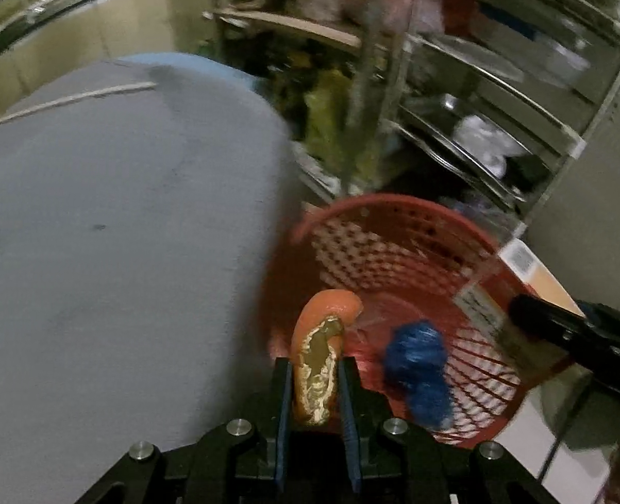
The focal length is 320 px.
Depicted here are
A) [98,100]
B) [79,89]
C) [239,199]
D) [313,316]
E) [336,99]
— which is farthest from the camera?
[336,99]

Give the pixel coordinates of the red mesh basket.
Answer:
(394,221)

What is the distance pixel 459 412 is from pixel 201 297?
241 mm

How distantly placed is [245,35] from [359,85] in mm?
820

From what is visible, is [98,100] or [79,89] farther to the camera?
[79,89]

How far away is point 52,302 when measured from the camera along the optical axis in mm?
166

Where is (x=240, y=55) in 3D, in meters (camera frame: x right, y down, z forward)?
(-0.273, -0.796, 1.075)

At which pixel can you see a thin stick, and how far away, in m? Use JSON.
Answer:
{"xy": [69, 100], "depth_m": 0.355}

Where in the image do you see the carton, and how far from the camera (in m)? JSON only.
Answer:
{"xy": [525, 262], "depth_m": 0.154}

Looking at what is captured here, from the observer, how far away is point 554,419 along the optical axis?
2.045 feet

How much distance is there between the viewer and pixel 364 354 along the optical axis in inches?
11.98

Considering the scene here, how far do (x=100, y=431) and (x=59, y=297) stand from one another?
0.330 ft

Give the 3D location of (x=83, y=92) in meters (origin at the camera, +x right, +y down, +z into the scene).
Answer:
(-0.362, -0.271, 0.367)

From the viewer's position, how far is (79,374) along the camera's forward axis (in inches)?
5.54

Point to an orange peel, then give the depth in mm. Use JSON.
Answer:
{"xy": [318, 345], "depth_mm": 116}

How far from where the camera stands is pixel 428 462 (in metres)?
0.060

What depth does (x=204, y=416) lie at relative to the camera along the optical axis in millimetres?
140

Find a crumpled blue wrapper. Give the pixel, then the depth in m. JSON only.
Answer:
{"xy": [417, 363], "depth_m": 0.277}

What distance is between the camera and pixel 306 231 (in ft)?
0.887

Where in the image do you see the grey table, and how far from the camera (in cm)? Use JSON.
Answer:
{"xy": [105, 221], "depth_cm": 20.7}

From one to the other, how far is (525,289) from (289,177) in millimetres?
195

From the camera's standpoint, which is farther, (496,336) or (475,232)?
(475,232)

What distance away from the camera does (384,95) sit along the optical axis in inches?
21.11
